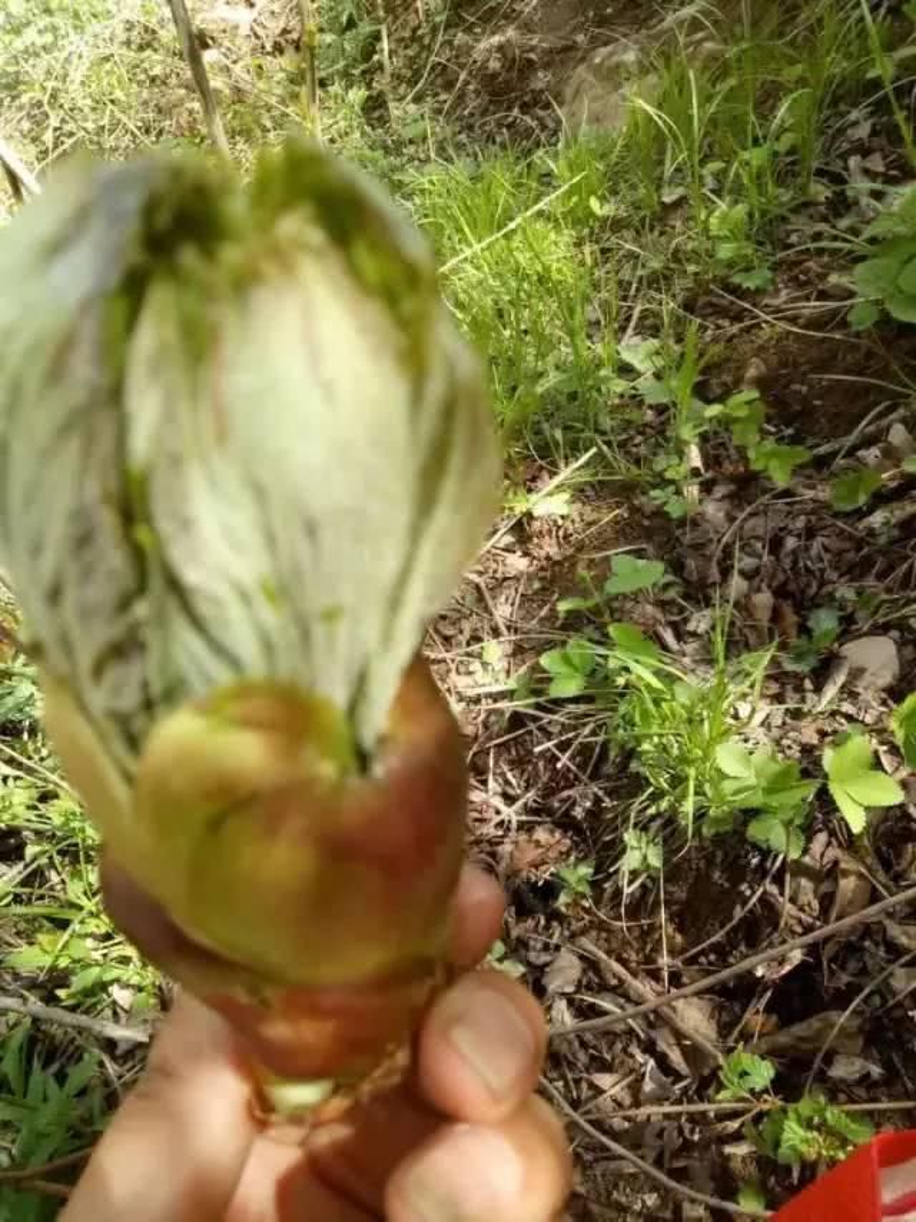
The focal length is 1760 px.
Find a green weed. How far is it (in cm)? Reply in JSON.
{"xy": [810, 1132], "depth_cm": 123.7}
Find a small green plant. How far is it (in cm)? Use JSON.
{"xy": [679, 723], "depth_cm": 135.8}
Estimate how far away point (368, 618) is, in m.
0.75
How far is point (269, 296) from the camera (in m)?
0.71
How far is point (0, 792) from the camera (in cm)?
151.5
